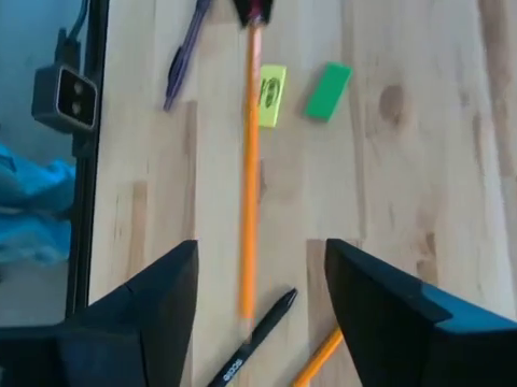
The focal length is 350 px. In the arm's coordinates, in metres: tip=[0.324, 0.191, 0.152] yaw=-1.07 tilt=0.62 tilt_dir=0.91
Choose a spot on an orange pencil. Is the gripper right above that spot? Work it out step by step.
Orange pencil: at (325, 349)
Going straight down, the gripper lands at: (306, 261)
Gap right in the image: about 0.012 m
Gap up in the image: about -0.061 m
Image right, in the arm's axes = (cos(yaw), sin(yaw)) = (cos(-1.07), sin(-1.07)) = (0.480, -0.877)
Image up, in the arm's axes = (-sin(yaw), cos(yaw)) = (0.877, 0.480)
Move = gap right * image right + gap up * image up = 0.012 * (0.480, -0.877) + (-0.061) * (0.877, 0.480) = (-0.048, -0.040) m
New position = tip + move = (0.324, 0.191) + (-0.048, -0.040) = (0.276, 0.151) m
Length of the move = sqrt((-0.048)^2 + (-0.040)^2) = 0.062 m
Lined up (within 0.02 m)? 0.062 >= 0.02, so no
